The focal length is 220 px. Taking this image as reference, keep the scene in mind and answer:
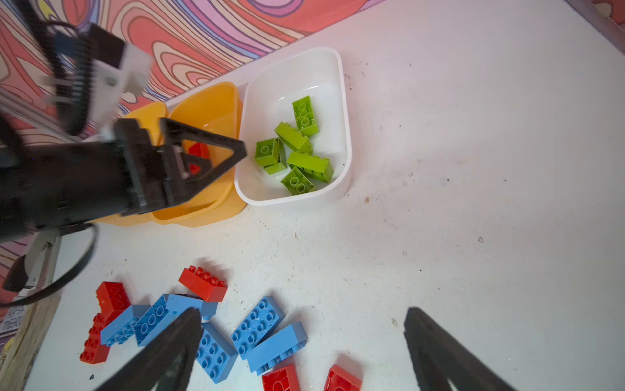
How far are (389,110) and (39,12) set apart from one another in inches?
28.55

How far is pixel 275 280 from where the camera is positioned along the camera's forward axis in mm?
302

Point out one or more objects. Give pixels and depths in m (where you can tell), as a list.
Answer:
- white tray [335,99]: 0.381 m
- red lego [198,149]

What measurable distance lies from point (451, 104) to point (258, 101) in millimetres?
302

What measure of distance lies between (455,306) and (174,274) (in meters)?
0.396

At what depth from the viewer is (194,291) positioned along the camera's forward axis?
0.980 ft

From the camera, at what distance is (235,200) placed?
0.323 m

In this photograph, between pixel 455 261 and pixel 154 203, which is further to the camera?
pixel 455 261

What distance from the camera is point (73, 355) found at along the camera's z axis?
362mm

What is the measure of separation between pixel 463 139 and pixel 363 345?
0.265 m

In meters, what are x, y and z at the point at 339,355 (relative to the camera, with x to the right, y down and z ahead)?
(0.029, 0.166, 0.248)

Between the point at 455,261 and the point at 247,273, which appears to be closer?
the point at 455,261

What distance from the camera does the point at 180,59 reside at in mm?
524

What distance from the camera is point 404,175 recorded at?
0.301m

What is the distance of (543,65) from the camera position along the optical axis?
29.9cm

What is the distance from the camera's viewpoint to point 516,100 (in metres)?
0.293

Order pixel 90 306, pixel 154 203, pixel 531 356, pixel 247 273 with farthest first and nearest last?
pixel 90 306 → pixel 247 273 → pixel 531 356 → pixel 154 203

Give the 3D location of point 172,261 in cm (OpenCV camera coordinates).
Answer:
(-24.1, 10.5, 36.8)
